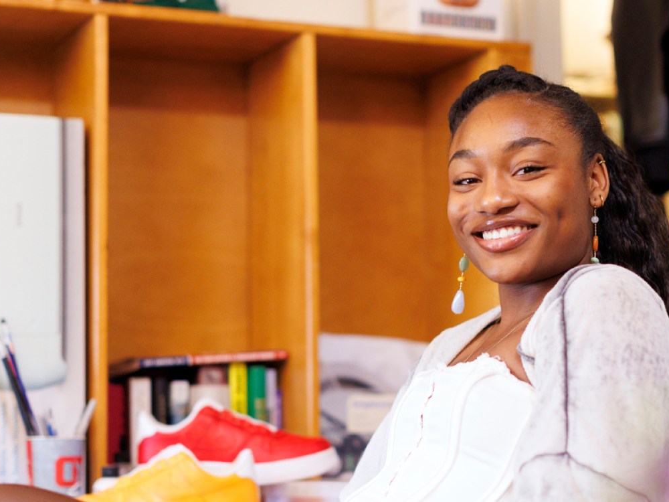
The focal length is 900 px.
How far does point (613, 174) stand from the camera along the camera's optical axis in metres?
1.05

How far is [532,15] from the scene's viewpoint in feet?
7.45

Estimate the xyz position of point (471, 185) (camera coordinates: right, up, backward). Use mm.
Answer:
(158, 75, -1032)

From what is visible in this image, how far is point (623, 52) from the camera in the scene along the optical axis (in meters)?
2.01

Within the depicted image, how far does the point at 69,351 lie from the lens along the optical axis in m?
1.72

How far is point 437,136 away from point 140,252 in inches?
30.9

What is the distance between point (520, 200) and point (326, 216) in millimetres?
1278

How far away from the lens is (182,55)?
2075mm

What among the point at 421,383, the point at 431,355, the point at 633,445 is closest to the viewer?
the point at 633,445

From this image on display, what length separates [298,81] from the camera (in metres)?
1.92

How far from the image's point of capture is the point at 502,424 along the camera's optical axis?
0.87 metres

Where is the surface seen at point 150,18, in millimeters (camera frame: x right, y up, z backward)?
(-368, 466, -1809)

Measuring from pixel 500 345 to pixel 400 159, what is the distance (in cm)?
131

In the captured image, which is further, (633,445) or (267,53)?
(267,53)

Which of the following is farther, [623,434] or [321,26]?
[321,26]

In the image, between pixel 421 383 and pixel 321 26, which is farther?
pixel 321 26

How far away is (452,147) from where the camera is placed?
1.09 m

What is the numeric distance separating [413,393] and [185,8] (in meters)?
1.13

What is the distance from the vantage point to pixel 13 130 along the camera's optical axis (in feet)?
5.63

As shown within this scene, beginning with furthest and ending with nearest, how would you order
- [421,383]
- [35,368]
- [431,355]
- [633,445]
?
1. [35,368]
2. [431,355]
3. [421,383]
4. [633,445]

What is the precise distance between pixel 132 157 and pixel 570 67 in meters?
1.54

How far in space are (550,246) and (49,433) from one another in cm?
109

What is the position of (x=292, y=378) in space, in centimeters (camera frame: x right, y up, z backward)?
(-9, -27, -191)
